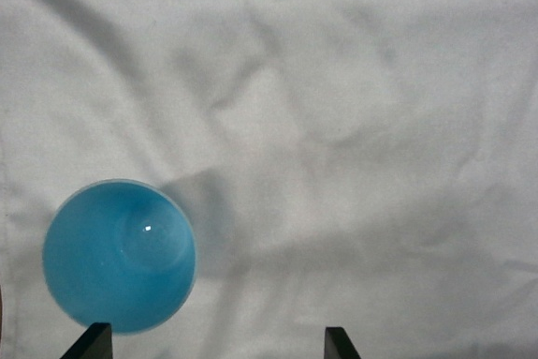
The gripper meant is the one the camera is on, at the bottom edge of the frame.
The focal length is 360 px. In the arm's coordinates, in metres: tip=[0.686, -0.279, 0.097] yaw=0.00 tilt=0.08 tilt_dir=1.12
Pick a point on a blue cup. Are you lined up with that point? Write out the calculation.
Blue cup: at (121, 255)
Spot straight below the gripper: (222, 291)
Offset right in the image ≈ -0.071 m
Offset up in the image ≈ 0.027 m
Image right, in the arm's axes = (cos(yaw), sin(yaw)) = (cos(0.00), sin(0.00)) = (1.000, 0.000)
Image up, in the arm's axes = (-sin(yaw), cos(yaw)) = (0.000, 1.000)
Move = offset right · image right + offset up · image up = -0.071 · (1.000, 0.000) + 0.027 · (0.000, 1.000) = (-0.071, 0.027) m
Goal = tip + move = (0.686, -0.279) + (-0.071, 0.027) = (0.615, -0.252) m
Length of the move = √((-0.071)² + 0.027²) = 0.076 m
Lined up (within 0.02 m)? 0.076 ≥ 0.02, so no
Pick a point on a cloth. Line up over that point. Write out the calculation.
Cloth: at (337, 127)
Spot straight below the gripper: (222, 291)
Offset right in the image ≈ 0.084 m
Offset up in the image ≈ 0.115 m
Image right, in the arm's axes = (cos(yaw), sin(yaw)) = (cos(0.00), sin(0.00)) = (1.000, 0.000)
Image up, in the arm's axes = (-sin(yaw), cos(yaw)) = (0.000, 1.000)
Move = offset right · image right + offset up · image up = 0.084 · (1.000, 0.000) + 0.115 · (0.000, 1.000) = (0.084, 0.115) m
Goal = tip + move = (0.686, -0.279) + (0.084, 0.115) = (0.770, -0.164) m
Length of the move = √(0.084² + 0.115²) = 0.142 m
Already lined up (within 0.02 m)? 0.142 ≥ 0.02, so no
